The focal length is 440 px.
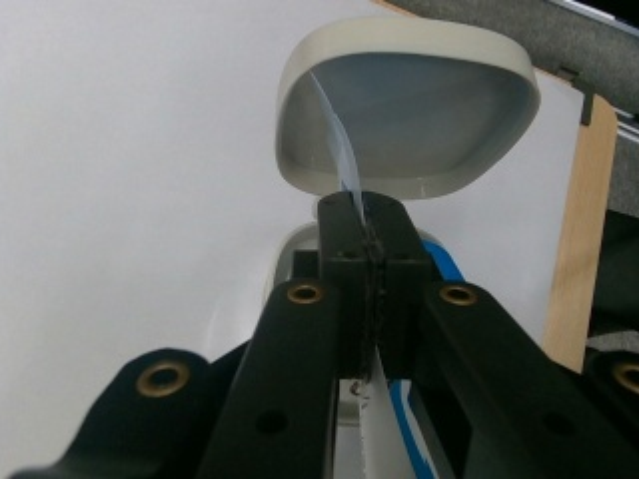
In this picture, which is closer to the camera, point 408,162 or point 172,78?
point 408,162

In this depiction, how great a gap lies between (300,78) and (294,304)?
0.063 metres

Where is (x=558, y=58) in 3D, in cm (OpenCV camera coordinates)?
(66.5, -50.4, 118.7)

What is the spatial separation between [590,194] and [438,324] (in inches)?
12.90

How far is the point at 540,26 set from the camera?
3.977 feet

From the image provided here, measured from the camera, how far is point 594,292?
340 mm

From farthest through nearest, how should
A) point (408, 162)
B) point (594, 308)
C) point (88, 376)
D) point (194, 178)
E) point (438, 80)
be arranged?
point (594, 308)
point (194, 178)
point (88, 376)
point (408, 162)
point (438, 80)

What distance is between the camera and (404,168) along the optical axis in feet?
0.536

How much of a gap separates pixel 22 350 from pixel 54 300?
0.029 meters

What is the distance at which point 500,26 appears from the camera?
1.186 metres

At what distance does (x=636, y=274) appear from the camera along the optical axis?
33.8cm

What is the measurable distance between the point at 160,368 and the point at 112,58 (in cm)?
29.5

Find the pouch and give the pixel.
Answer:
(354,188)

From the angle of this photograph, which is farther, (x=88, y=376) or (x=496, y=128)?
(x=88, y=376)

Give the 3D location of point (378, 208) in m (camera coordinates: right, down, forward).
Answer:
(0.016, -0.008, 0.119)

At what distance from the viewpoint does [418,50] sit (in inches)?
3.92

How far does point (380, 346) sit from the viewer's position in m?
0.090

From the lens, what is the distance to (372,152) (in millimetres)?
153

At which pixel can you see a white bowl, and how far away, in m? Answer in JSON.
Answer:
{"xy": [408, 110], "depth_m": 0.132}
